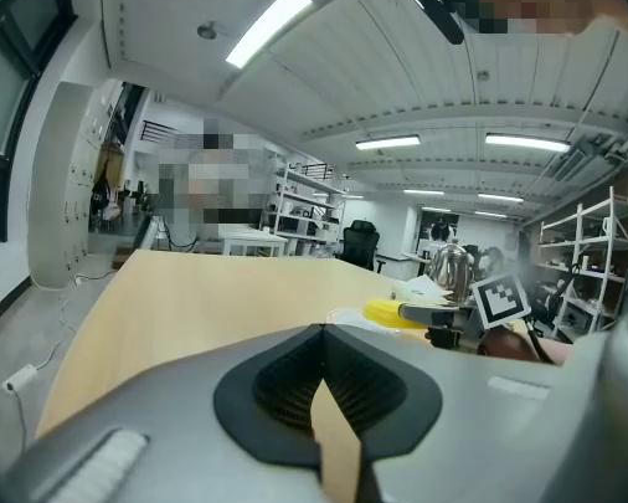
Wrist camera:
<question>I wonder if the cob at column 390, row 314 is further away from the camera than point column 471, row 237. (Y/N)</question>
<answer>N.</answer>
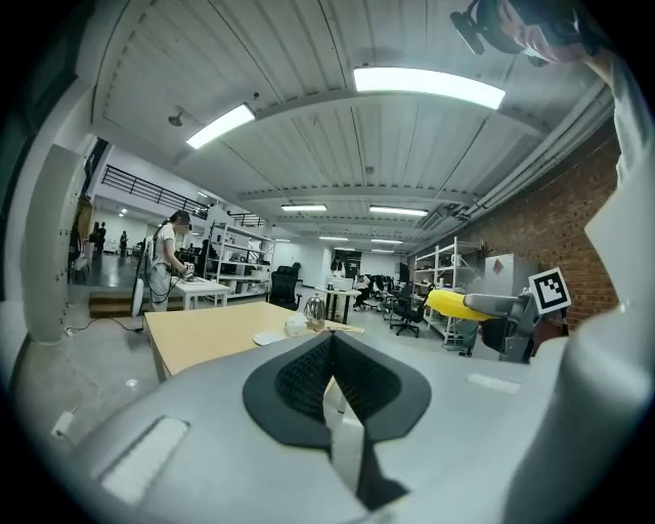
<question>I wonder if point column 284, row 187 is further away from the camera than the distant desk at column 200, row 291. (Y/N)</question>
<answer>Y.</answer>
